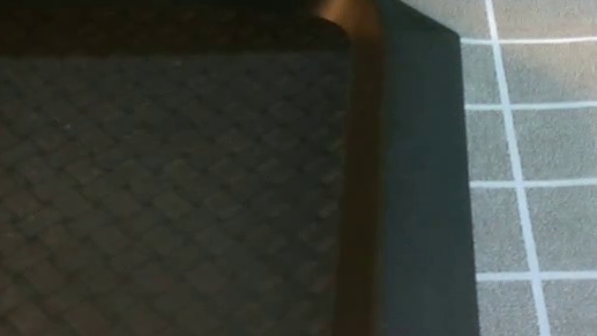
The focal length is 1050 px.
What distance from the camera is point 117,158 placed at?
34.6 cm

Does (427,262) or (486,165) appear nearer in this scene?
(427,262)

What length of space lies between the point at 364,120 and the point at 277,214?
4.7 cm

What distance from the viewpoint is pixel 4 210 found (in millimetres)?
332

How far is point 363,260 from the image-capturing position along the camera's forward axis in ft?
0.98

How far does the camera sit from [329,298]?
0.29 meters

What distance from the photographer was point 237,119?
35.8 centimetres

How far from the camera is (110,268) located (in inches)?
12.23

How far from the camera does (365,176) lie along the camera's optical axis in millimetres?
326

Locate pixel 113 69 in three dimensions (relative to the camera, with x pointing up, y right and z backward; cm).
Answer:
(3.5, -6.5, -38.3)

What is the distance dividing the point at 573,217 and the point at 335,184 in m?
0.07

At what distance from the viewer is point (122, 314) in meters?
0.30

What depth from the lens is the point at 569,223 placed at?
31.3 cm

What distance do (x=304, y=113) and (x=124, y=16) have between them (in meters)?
0.09

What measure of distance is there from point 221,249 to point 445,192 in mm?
69

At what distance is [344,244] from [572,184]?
0.252 feet

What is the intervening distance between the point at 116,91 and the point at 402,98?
109 millimetres

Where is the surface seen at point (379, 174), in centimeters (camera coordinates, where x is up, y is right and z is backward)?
(-0.2, 2.2, -29.4)

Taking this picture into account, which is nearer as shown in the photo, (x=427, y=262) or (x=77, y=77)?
(x=427, y=262)

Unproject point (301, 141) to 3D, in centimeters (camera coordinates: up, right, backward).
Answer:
(0.9, 0.1, -34.7)
